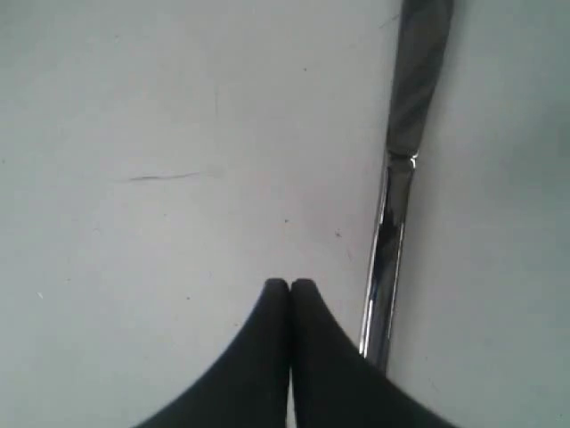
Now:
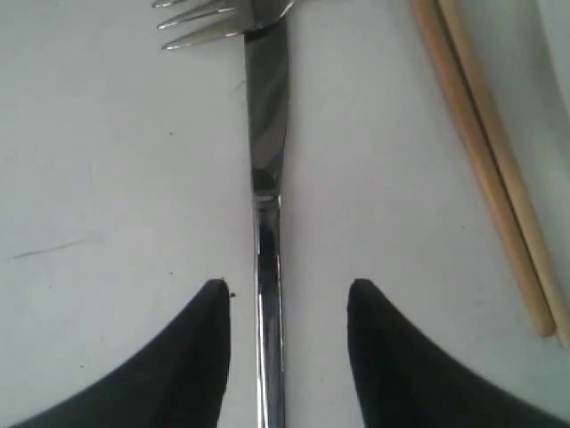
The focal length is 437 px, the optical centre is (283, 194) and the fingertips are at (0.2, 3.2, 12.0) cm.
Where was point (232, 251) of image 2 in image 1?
[352, 210]
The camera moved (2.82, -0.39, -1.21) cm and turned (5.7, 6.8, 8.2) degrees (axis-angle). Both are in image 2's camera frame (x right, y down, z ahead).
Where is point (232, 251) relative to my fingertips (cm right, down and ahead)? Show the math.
Same point in image 1: (352, 210)
Lens distortion: small
Corrected for the turn = (352, 210) rotated by (-5.7, -6.8, -8.2) degrees = (305, 247)
Disparity in x = 305 - 232 = 73 px
Pixels from centre = 305 - 283 = 22 px
Depth = (focal length * move right - pixels from centre * move ahead) / disparity = (437 * 2.82 - 22 * (-1.21)) / 73 = (1232.34 - (-26.62)) / 73 = 1258.96 / 73 = 17.2 cm
Right of the camera = (x - centre x) * depth / focal length = (232 - 283) * 17.2 / 437 = -2.0 cm
Down from the camera = (y - centre y) * depth / focal length = (251 - 194) * 17.2 / 437 = 2.2 cm
Offset = (right, down, depth) - fingertips = (-2.0, 2.2, 17.2) - (0.2, 3.2, 12.0) = (-2.2, -1.0, 5.2) cm
If I closed now, would that point be between the fingertips? no
